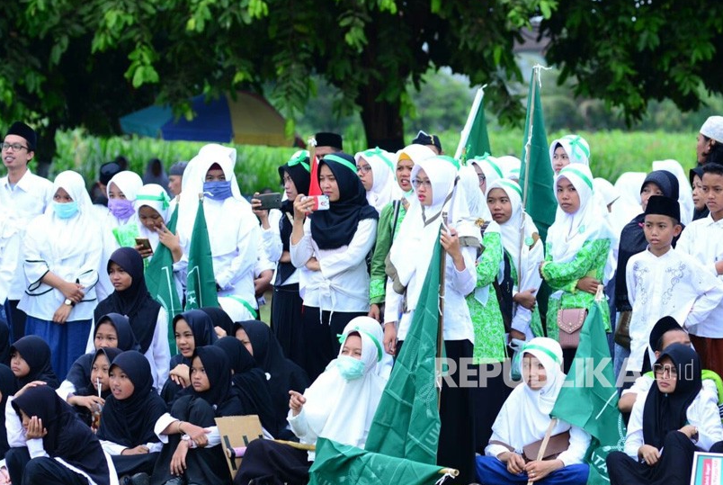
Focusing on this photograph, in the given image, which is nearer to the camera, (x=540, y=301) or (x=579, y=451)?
(x=579, y=451)

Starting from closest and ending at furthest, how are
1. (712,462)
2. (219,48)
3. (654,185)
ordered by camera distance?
(712,462), (654,185), (219,48)

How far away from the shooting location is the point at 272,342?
1475 cm

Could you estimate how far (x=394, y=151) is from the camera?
23.7 m

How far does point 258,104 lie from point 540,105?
14.9 meters

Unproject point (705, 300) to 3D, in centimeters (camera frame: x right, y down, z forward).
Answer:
(173, 29, 1270)

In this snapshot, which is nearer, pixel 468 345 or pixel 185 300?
pixel 468 345

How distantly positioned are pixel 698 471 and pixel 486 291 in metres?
2.11

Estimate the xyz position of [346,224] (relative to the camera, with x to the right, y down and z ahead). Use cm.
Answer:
(-9, -10, 1455)

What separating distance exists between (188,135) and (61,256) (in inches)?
556

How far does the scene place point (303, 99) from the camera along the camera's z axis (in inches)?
883

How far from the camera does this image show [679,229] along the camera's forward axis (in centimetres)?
1306

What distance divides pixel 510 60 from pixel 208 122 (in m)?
8.86

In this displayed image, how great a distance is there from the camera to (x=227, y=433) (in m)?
13.3

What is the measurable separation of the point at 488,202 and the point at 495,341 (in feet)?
5.81

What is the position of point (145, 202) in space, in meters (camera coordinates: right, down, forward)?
(-1.37, -0.26, 16.06)

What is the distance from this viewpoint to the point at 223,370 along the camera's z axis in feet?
44.8

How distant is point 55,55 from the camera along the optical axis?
2294 cm

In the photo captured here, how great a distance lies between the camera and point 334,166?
47.4 ft

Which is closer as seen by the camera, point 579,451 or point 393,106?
point 579,451

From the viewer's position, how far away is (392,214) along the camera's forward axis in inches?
559

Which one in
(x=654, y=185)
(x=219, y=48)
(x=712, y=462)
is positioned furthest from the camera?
(x=219, y=48)

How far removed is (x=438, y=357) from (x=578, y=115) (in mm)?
67082
